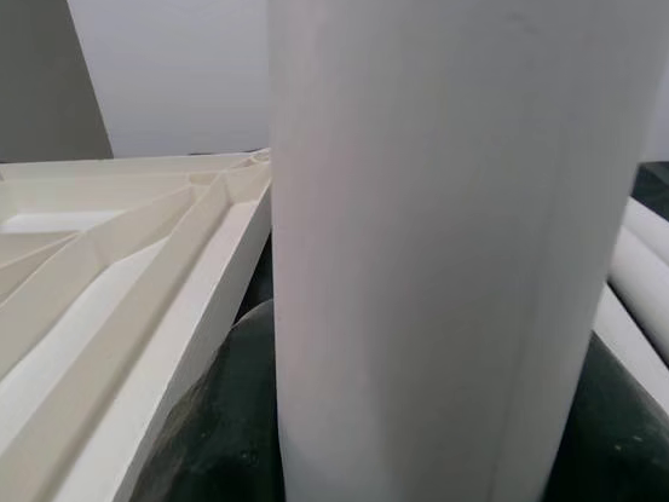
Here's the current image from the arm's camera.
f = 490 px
depth from camera for pixel (236, 335)
A) 0.071 m
B) 0.227 m
C) 0.039 m
D) 0.126 m
-> A)
depth from camera for pixel (344, 344)
A) 0.113 m
B) 0.053 m
-> B)
depth from camera for pixel (253, 369)
A) 0.032 m
B) 0.063 m
-> B)
depth from camera for pixel (386, 46)
A) 0.026 m
B) 0.047 m
C) 0.084 m
-> B)
depth from camera for pixel (92, 40)
A) 0.366 m
B) 0.562 m
C) 0.862 m
D) 0.238 m
-> B)
depth from camera for pixel (236, 333)
A) 0.071 m
B) 0.049 m
C) 0.104 m
D) 0.034 m
-> A)
How much distance separates the camera from pixel (244, 375)?
A) 0.019 m
B) 0.062 m
C) 0.113 m
D) 0.034 m
-> B)
